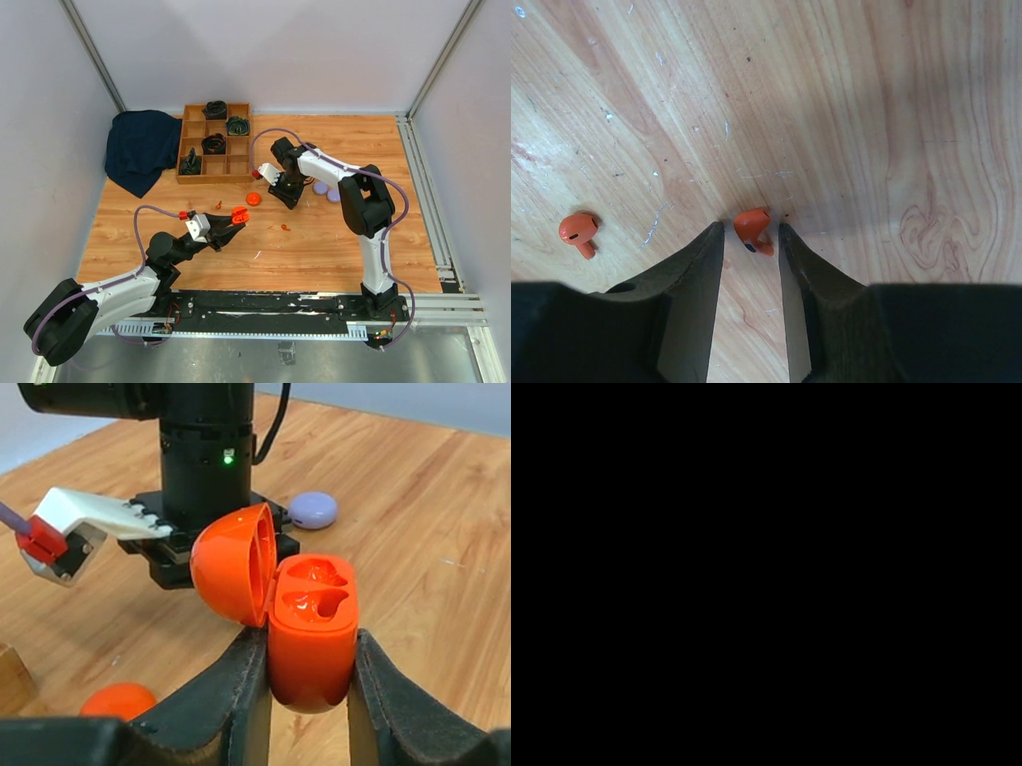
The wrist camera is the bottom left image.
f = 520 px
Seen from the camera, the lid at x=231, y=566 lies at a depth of 4.4 in.
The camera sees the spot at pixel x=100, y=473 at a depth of 25.3 in.
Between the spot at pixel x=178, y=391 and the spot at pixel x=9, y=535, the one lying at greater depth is the spot at pixel x=9, y=535.
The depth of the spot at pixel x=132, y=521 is 12.1 in.
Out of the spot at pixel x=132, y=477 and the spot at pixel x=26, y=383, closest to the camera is the spot at pixel x=26, y=383.
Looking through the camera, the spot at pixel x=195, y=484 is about 12.2 in away.
